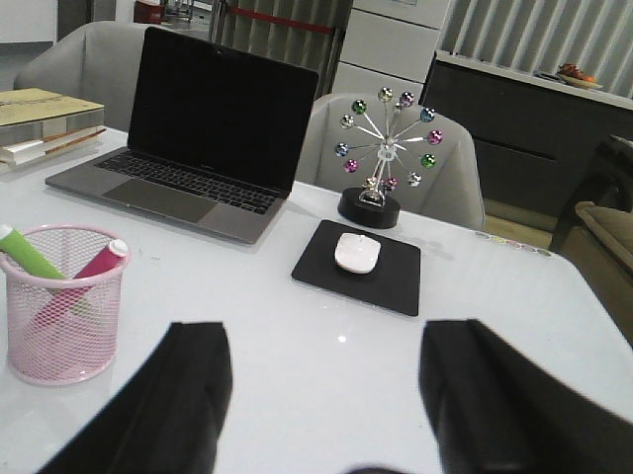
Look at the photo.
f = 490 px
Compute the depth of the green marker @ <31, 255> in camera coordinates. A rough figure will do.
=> 36cm
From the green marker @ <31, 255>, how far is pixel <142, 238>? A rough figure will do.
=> 24cm
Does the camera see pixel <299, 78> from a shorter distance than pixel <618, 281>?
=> yes
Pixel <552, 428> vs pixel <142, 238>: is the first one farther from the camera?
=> no
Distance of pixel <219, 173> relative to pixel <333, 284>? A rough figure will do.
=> 34cm
